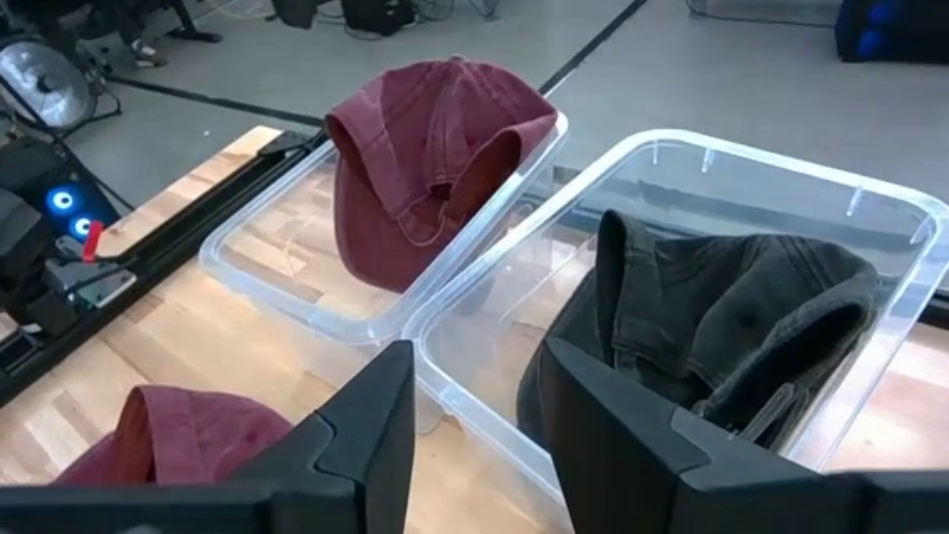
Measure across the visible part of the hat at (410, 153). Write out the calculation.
True span ≈ 18.9 cm
Endpoints: (336, 236), (491, 66)
Span in the image = sqrt((491 - 336)^2 + (236 - 66)^2) = 230 px
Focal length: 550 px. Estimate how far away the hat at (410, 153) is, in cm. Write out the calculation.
Distance = focal length * true span / span in the image = 550 * 18.9 / 230 = 45.2 cm
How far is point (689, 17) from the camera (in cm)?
285.5
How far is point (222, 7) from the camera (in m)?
4.835
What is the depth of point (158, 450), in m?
0.399
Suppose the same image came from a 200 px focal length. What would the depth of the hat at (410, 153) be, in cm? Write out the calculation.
Distance = focal length * true span / span in the image = 200 * 18.9 / 230 = 16.4 cm
